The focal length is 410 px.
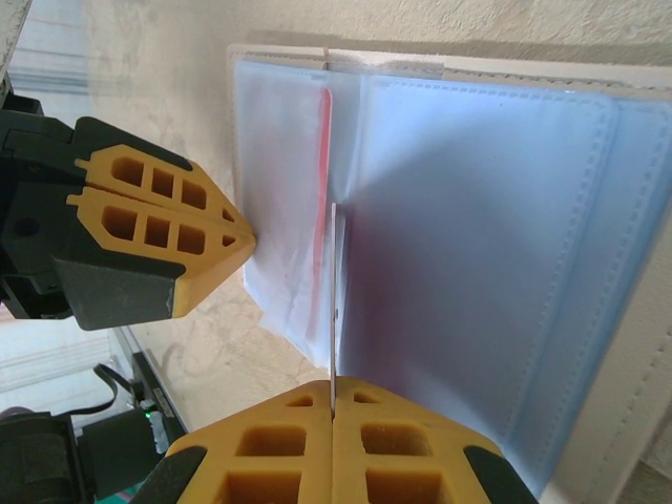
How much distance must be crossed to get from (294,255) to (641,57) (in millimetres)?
109

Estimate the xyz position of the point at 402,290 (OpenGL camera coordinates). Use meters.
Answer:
(0.019, -0.011, -0.112)

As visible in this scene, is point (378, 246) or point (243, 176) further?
point (243, 176)

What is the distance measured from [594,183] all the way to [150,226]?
0.125m

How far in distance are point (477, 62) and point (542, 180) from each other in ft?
0.102

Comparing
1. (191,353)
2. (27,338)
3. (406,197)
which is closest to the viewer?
(406,197)

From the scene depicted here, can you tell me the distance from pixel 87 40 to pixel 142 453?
416 millimetres

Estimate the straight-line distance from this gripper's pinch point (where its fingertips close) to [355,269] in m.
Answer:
0.044

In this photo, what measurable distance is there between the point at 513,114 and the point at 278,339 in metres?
0.135

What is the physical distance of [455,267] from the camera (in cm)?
9.6

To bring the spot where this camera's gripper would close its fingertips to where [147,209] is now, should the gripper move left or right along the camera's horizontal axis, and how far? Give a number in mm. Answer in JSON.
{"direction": "left", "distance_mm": 62}

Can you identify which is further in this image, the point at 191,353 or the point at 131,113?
the point at 131,113

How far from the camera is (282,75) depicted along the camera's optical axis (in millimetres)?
143

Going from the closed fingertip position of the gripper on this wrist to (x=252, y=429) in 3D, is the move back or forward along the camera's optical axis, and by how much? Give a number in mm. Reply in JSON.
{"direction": "back", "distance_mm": 23}

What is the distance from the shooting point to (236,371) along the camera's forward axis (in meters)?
0.229

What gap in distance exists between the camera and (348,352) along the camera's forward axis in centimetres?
13.9

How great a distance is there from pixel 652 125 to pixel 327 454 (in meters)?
0.070

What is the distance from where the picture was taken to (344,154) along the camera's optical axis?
0.402 ft

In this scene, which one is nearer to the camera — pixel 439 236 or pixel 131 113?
pixel 439 236

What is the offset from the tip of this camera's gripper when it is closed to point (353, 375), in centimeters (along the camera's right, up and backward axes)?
(0.6, -0.8, -4.4)

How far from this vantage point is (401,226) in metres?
0.108

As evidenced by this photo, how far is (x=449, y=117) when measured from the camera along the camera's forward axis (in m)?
0.091

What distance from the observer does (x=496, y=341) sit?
90 mm

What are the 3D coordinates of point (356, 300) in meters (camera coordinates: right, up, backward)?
(0.007, -0.016, -0.130)

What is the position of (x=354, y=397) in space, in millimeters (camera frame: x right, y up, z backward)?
(4, -30, -83)

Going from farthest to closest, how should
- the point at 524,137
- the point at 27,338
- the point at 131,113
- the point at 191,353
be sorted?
the point at 27,338 → the point at 131,113 → the point at 191,353 → the point at 524,137

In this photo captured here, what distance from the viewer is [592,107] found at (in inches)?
2.71
